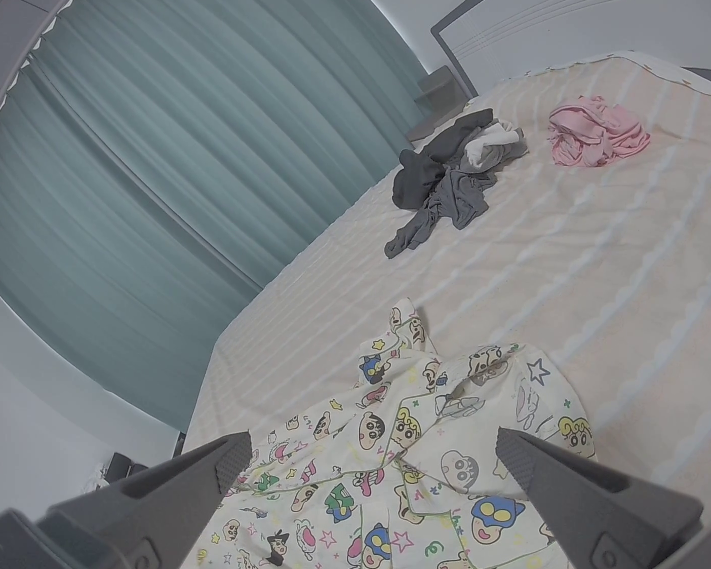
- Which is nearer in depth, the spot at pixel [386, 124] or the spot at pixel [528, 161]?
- The spot at pixel [528, 161]
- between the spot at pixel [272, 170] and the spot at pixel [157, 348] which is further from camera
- The spot at pixel [157, 348]
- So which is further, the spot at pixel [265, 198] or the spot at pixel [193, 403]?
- The spot at pixel [193, 403]
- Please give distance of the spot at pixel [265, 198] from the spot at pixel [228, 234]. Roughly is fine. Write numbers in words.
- Thirty-one centimetres
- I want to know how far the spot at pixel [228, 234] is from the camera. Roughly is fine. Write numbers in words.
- One hundred forty-seven centimetres
